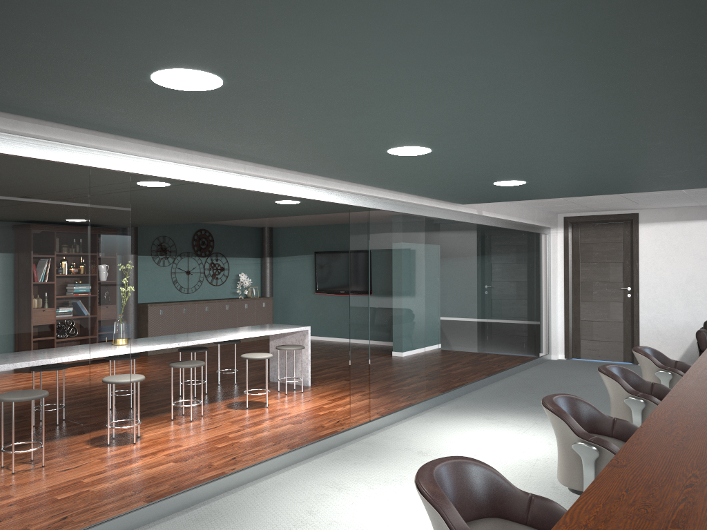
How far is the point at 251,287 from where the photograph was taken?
1188cm

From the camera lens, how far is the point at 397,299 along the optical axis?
550 cm

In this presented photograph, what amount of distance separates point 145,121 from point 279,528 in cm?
216

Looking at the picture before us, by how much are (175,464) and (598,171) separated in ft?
11.8

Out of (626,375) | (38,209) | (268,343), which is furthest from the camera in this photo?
(268,343)

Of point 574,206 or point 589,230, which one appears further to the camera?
point 589,230

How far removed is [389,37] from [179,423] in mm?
4528

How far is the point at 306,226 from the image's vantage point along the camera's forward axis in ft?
39.5

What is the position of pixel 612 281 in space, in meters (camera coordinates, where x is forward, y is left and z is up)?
(8.87, -3.75, -0.23)

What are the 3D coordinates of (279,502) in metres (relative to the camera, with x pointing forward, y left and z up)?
(3.59, 0.44, -1.39)

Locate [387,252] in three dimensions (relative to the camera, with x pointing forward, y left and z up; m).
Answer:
(5.37, -0.30, 0.11)

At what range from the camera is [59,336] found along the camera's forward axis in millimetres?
2904

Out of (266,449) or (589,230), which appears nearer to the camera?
(266,449)

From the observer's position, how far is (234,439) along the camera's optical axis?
16.1 ft

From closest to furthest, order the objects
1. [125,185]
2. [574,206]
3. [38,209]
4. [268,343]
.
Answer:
[38,209] < [125,185] < [574,206] < [268,343]

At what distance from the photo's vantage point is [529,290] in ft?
27.7

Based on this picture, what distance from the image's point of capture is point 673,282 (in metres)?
8.38

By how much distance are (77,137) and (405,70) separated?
1.70m

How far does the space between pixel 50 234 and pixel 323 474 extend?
90.6 inches

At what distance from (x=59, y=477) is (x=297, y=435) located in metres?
2.37

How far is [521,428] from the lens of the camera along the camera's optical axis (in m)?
5.21

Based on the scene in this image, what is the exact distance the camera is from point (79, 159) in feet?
9.77

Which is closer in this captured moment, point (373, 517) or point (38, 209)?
point (38, 209)
